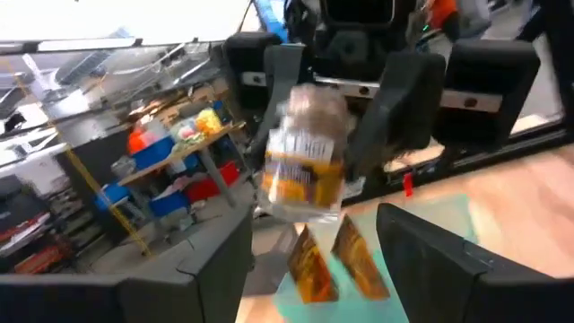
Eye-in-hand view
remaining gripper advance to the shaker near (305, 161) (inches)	0.9
